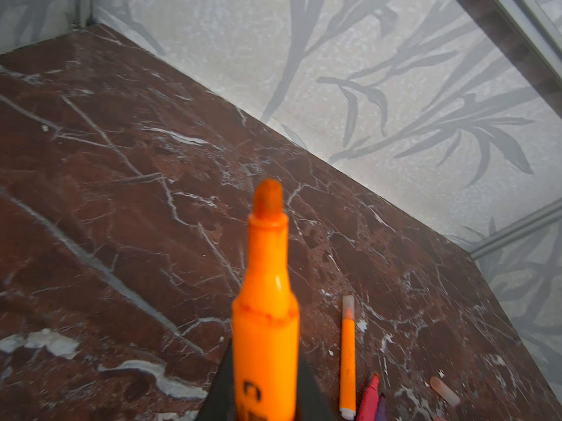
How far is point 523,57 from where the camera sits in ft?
1.614

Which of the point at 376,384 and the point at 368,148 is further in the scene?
the point at 368,148

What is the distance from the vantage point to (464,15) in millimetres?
448

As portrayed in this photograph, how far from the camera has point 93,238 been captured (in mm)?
210

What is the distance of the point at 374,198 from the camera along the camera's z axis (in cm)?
63.8

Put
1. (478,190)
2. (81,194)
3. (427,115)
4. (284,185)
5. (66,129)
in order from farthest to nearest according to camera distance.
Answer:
(478,190)
(427,115)
(284,185)
(66,129)
(81,194)

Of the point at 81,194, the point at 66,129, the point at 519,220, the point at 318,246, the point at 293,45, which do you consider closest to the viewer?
the point at 81,194

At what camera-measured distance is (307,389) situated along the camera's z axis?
0.066 metres

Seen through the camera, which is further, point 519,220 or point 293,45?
point 519,220

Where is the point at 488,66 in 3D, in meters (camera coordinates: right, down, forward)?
(0.415, -0.271, 0.502)

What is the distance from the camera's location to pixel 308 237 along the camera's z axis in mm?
387

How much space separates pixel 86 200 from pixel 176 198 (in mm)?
91

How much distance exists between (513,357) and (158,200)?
0.765 m

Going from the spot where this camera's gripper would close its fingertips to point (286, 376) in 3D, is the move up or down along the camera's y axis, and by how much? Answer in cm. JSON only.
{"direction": "up", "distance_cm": 1.6}

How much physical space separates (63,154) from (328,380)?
36.9cm

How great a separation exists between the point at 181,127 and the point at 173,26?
235 millimetres

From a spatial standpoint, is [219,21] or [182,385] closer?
[182,385]

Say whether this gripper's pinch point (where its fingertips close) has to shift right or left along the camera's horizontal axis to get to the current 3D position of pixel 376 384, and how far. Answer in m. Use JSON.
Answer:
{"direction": "right", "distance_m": 0.117}

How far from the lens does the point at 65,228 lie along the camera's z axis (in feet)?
0.662

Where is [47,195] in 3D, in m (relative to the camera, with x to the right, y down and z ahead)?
(-0.220, -0.013, 0.208)

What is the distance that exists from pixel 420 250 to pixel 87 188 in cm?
66.6

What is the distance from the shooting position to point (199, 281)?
245 mm

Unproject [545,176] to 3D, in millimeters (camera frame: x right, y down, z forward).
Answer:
(692, -83, 667)

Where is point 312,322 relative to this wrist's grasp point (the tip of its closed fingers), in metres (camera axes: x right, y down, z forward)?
(0.045, 0.079, 0.202)

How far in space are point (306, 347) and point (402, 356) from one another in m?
0.173

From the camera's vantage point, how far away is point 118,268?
0.682ft

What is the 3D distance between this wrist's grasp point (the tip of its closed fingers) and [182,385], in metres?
0.145
